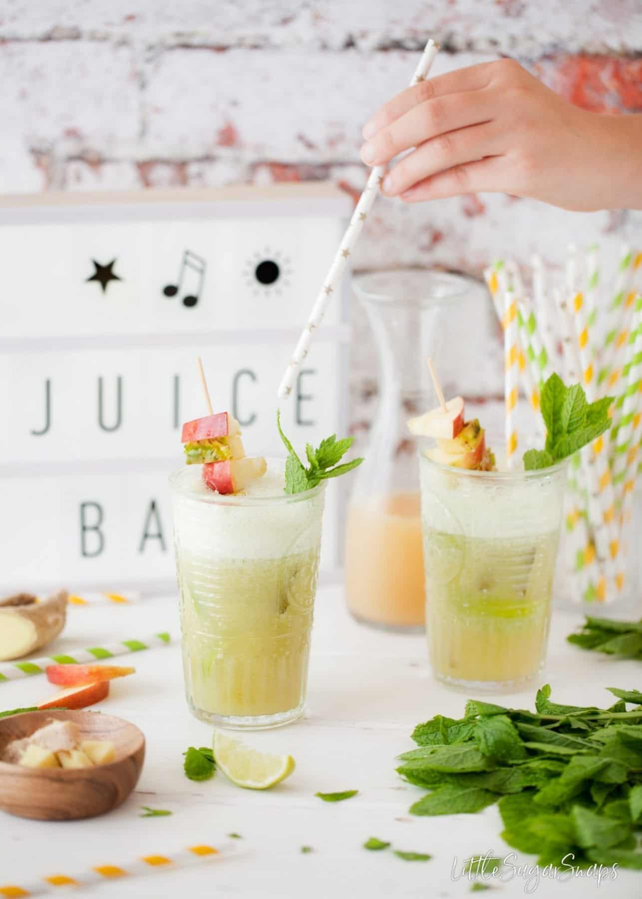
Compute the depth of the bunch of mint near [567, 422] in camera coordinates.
The bunch of mint near [567, 422] sits about 84 centimetres away.

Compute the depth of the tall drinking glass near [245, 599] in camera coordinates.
The tall drinking glass near [245, 599] sits about 80 centimetres away.

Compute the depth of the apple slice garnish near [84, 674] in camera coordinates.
The apple slice garnish near [84, 674] sits about 85 centimetres away.

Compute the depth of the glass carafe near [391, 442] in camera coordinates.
The glass carafe near [391, 442] sits about 95 centimetres away.

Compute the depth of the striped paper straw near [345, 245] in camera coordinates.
The striped paper straw near [345, 245] sits about 84 centimetres away.

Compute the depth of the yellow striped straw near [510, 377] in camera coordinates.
The yellow striped straw near [510, 377] sits about 92 centimetres away.

